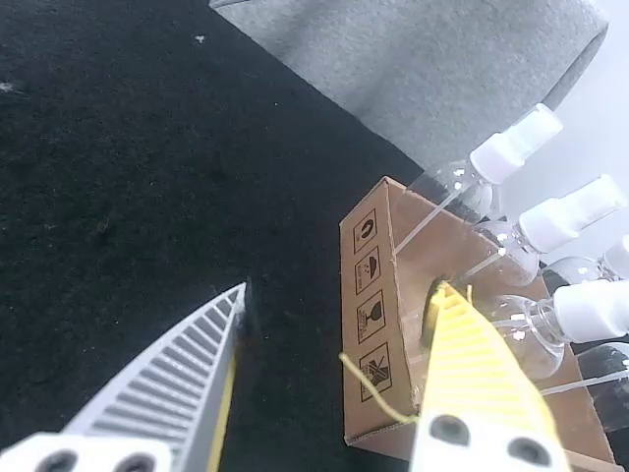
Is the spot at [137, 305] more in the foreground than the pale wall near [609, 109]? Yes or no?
yes
